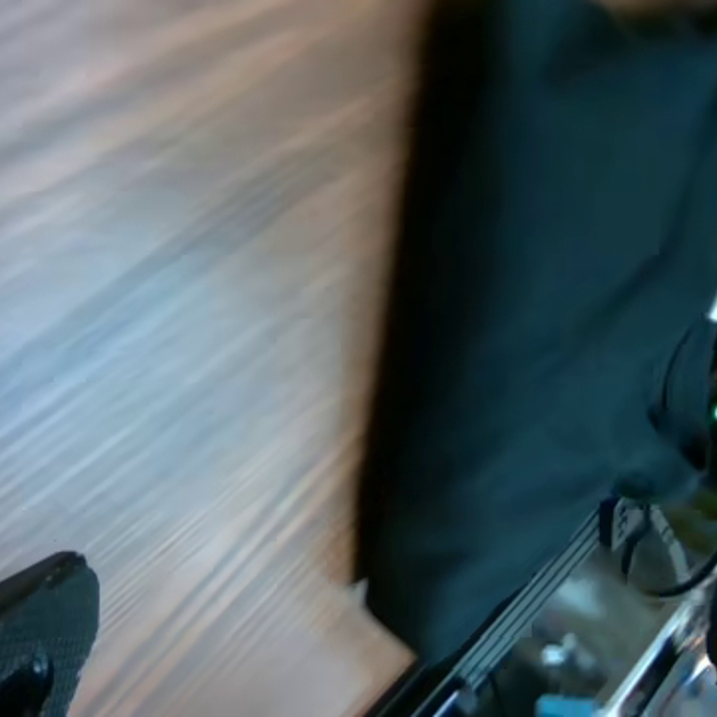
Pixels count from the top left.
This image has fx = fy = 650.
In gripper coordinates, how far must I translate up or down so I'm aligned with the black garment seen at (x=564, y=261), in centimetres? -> You'd move 2.1 cm up.
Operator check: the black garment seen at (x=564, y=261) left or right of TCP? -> The black garment seen at (x=564, y=261)? right.
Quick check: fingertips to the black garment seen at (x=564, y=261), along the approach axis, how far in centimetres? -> 9.4 cm more.
